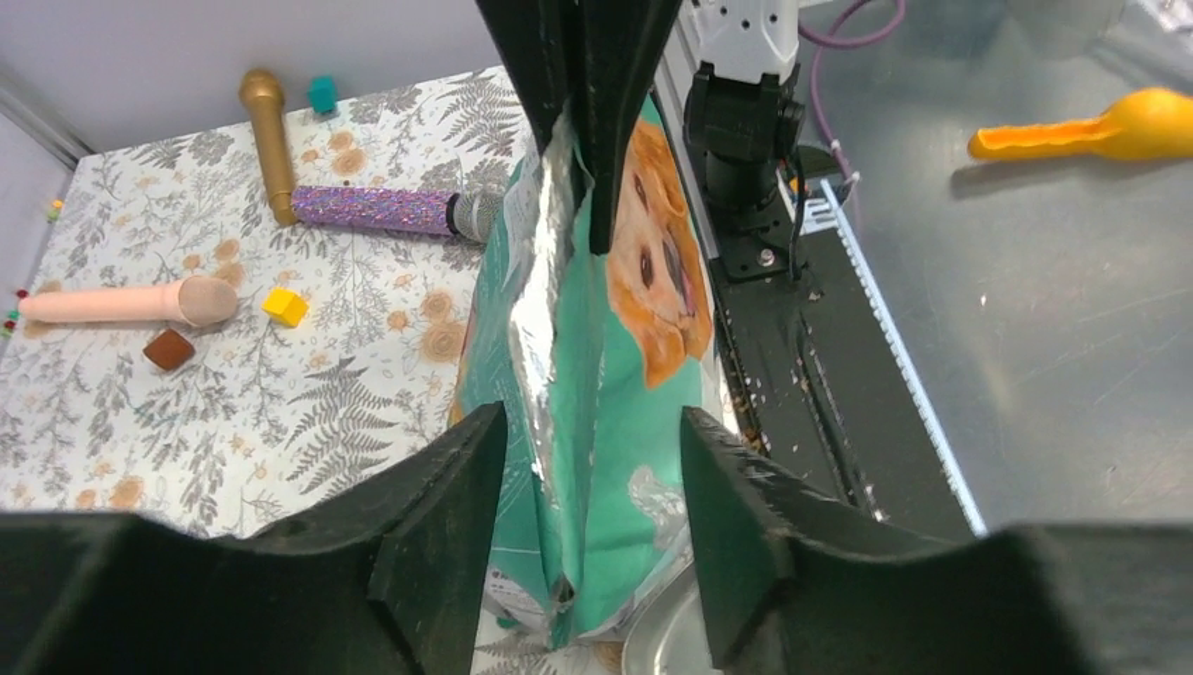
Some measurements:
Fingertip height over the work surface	0.317 m
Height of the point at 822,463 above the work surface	0.000 m
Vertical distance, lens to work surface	0.455 m
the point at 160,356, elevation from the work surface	0.021 m
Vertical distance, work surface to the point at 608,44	0.377 m
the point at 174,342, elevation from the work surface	0.019 m
